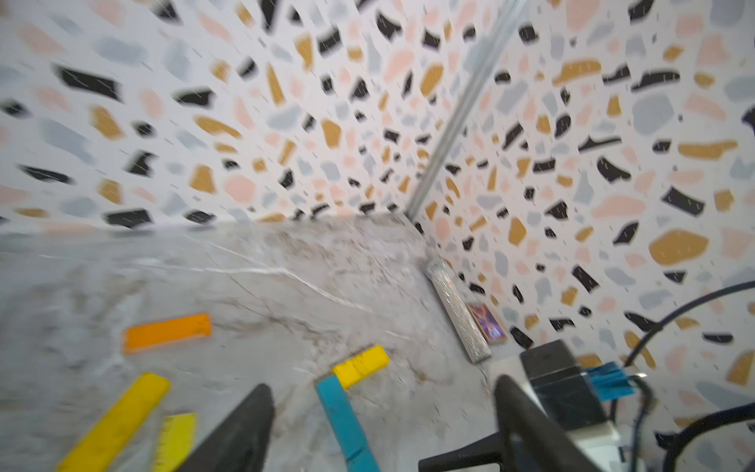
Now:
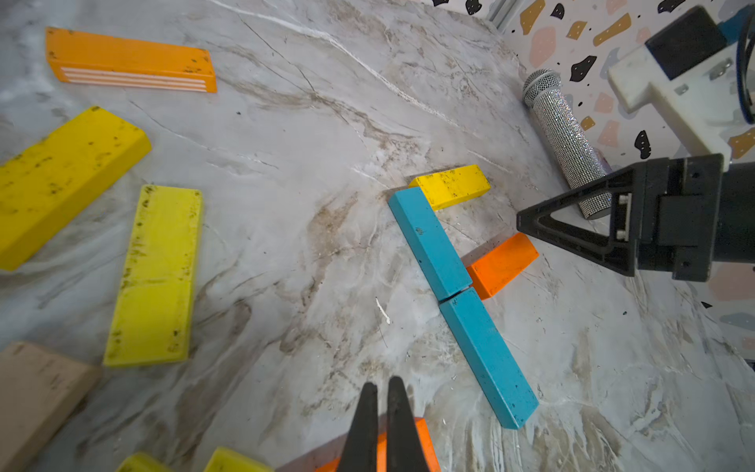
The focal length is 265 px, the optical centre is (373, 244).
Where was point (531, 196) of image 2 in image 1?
[427, 355]
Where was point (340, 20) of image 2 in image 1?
[294, 255]
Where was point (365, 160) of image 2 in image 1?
[302, 358]
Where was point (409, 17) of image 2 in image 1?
[342, 235]
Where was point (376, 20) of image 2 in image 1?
[319, 246]
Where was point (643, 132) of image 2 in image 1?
[515, 286]
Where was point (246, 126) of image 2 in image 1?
[227, 354]
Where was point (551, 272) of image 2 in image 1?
[440, 419]
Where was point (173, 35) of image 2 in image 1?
[189, 302]
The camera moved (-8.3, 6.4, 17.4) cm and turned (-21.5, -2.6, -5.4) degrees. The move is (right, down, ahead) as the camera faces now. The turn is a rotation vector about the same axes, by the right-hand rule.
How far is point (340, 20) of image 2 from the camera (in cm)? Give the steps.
Same point in image 1: (294, 255)
Lens distortion: small, but non-square pixels can throw off triangulation
Estimated depth ≈ 31.3 cm
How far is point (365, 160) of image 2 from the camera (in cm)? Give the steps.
Same point in image 1: (302, 358)
Lens distortion: small, but non-square pixels can throw off triangulation
Estimated depth ≈ 23.8 cm
